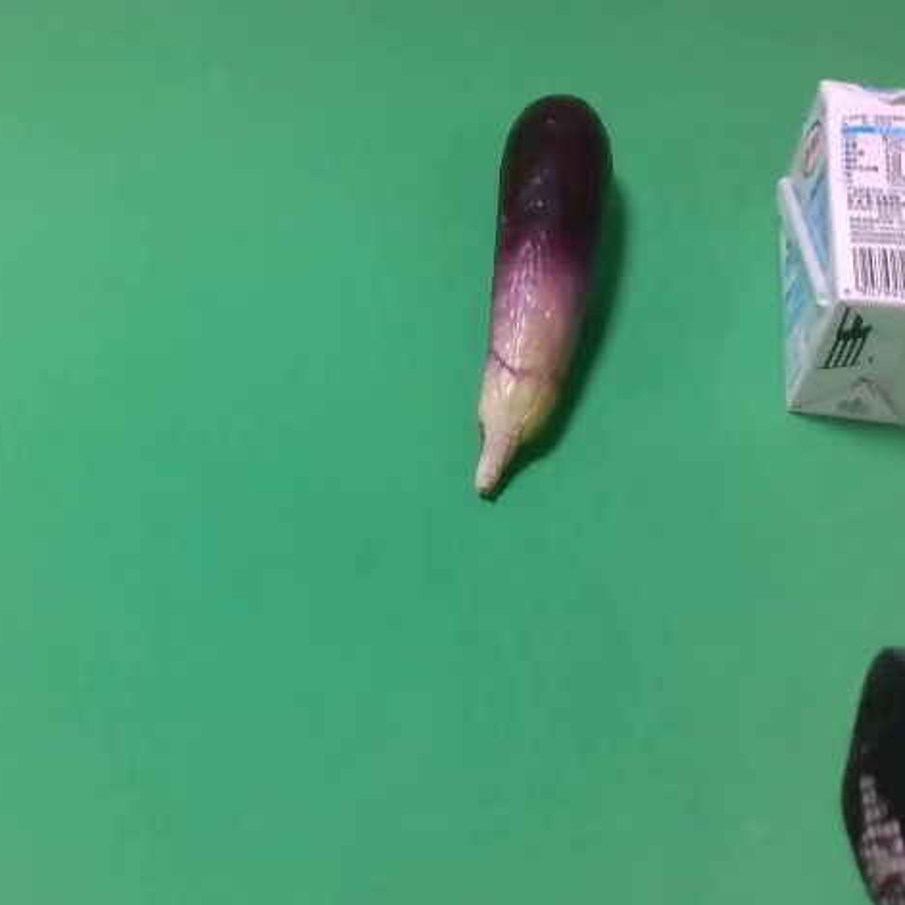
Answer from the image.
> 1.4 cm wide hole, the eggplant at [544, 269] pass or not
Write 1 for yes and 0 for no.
0
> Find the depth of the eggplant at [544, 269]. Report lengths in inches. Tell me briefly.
The distance between the lens and the eggplant at [544, 269] is 16.2 in.
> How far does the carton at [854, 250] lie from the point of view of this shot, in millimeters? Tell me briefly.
The carton at [854, 250] has a depth from the camera of 371 mm.
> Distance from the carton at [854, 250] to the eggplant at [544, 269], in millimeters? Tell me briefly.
Straight-line distance, the eggplant at [544, 269] to the carton at [854, 250]: 97 mm.
